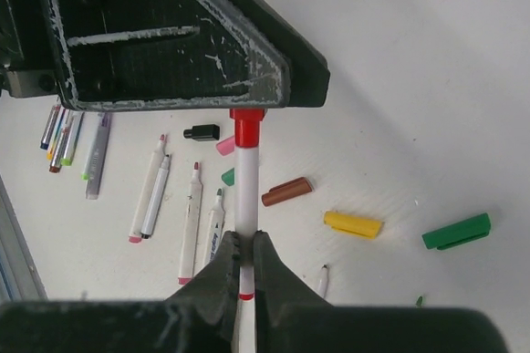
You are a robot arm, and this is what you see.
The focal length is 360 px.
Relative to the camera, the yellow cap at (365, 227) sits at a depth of 10 inches.
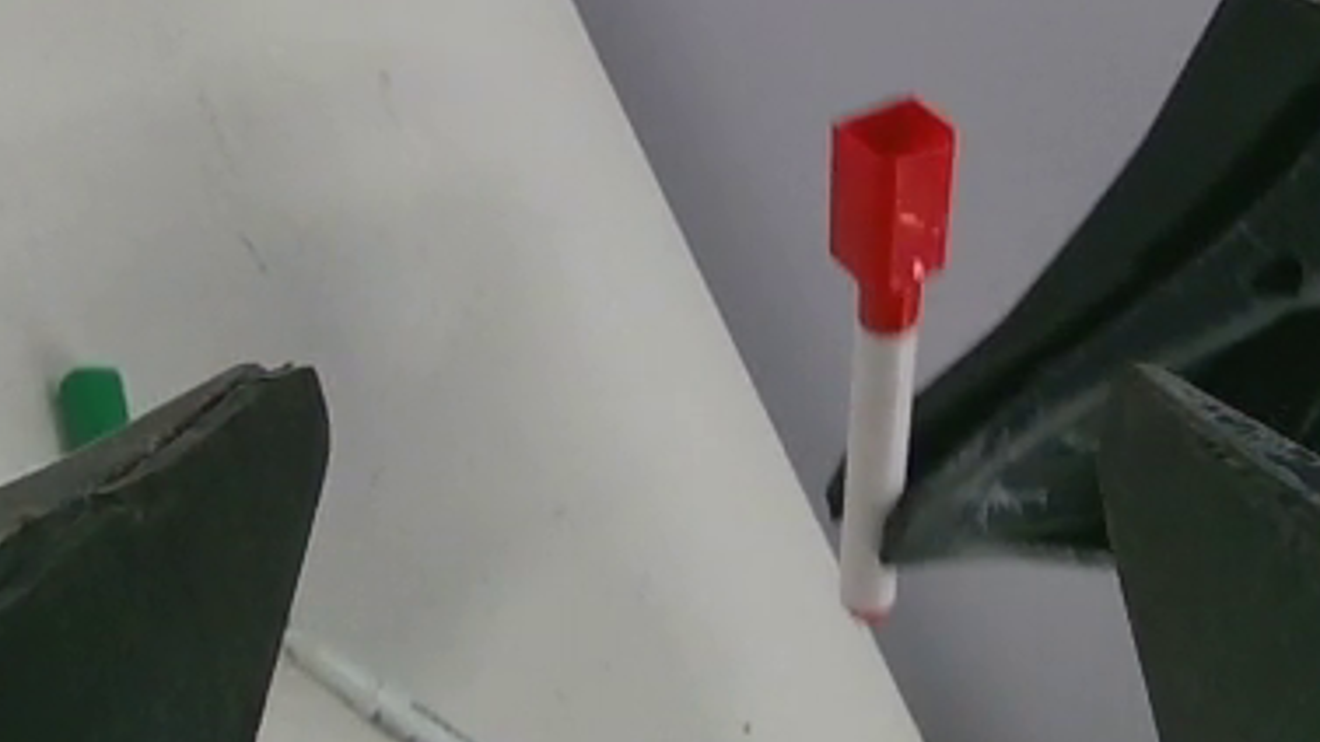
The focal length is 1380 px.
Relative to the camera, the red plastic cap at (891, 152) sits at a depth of 7 inches.
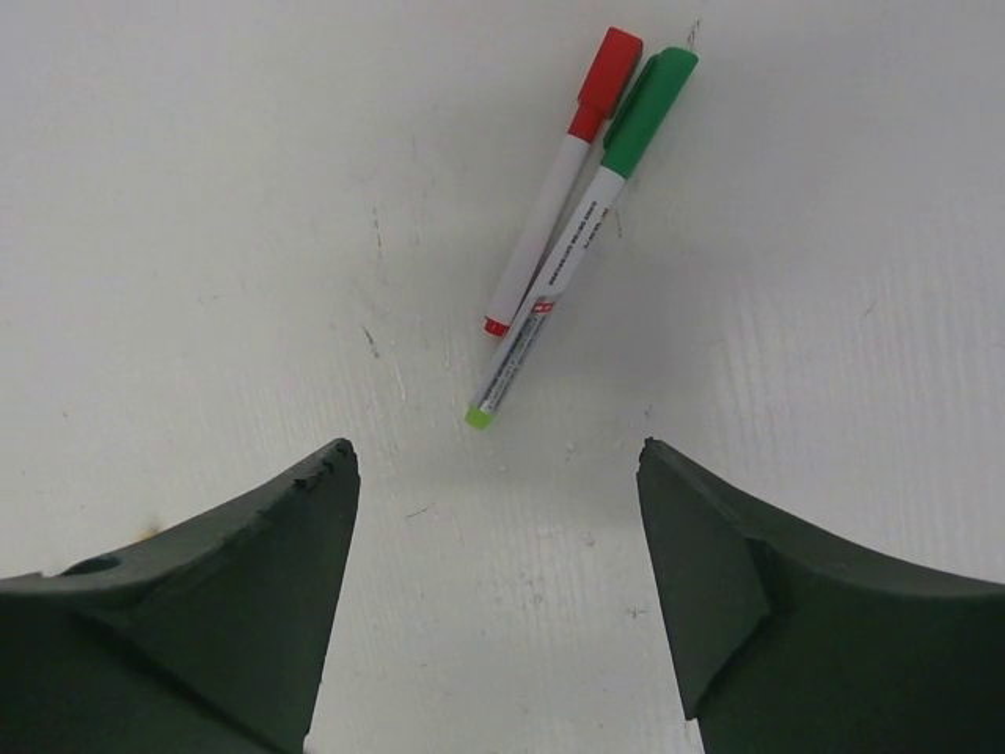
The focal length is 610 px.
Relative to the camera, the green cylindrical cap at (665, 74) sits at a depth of 7 inches.
